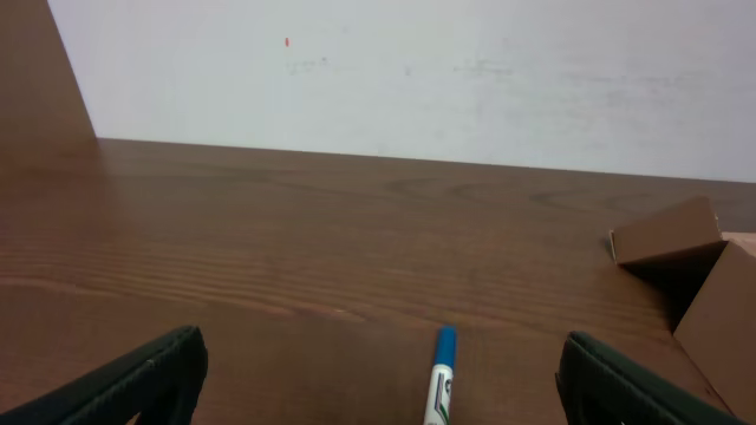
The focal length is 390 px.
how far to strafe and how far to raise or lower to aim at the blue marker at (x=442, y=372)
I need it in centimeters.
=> right: 4.4, down: 14.6
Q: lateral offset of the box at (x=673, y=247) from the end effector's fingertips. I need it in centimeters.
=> right: 24.7
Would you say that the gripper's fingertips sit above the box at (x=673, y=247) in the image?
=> no
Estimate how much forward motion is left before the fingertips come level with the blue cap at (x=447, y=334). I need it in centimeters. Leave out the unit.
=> 16.1
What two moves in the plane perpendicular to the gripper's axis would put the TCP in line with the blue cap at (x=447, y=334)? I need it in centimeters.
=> right: 5.3, down: 14.9
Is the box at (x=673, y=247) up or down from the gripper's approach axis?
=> down
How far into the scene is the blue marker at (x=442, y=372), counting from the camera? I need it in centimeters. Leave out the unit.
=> 26.8
